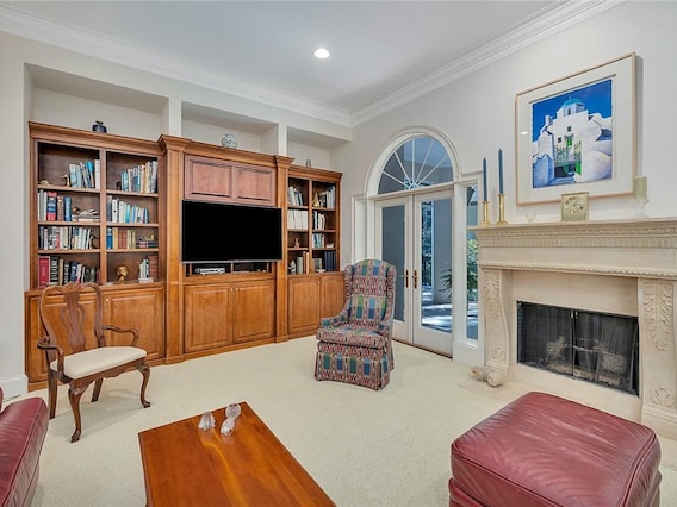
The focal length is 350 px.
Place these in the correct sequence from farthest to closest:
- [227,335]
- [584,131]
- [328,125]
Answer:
[328,125], [227,335], [584,131]

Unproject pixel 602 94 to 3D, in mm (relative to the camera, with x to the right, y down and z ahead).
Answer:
(2077, -1250, 2668)

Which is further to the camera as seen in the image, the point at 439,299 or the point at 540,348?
the point at 439,299

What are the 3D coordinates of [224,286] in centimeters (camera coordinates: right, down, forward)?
(-136, 39, 425)

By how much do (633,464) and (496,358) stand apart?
2071mm

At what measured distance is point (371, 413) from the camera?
2.67 metres

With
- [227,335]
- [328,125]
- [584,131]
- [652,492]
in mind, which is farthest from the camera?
[328,125]

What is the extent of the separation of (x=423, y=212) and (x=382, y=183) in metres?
0.89

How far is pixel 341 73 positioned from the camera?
13.2 ft

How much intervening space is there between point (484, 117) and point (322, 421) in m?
3.25

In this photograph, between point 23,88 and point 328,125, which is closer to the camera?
point 23,88

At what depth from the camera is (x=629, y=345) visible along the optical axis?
2641 millimetres

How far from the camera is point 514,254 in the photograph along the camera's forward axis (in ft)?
10.4

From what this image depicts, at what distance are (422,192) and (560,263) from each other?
76.6 inches

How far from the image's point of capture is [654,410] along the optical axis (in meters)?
2.33

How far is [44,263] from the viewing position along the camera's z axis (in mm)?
3495

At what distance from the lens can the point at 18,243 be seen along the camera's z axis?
3089 millimetres

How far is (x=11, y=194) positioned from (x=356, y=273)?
3183 mm

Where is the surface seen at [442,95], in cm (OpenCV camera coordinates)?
(120, -181, 396)

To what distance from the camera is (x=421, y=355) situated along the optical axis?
4134 millimetres

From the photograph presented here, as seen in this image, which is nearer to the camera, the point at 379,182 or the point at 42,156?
the point at 42,156

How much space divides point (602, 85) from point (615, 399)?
245cm

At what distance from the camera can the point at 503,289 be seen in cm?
326
